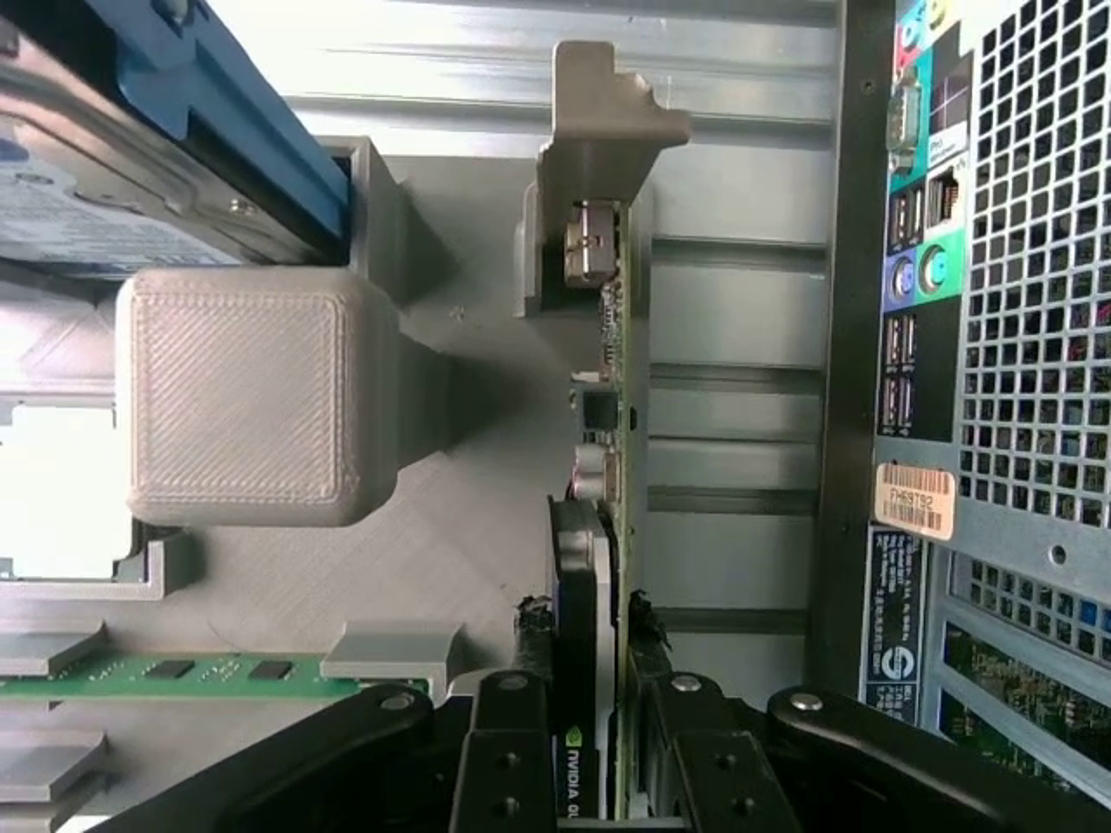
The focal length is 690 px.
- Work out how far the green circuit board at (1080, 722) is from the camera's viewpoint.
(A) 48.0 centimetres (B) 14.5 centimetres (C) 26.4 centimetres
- B
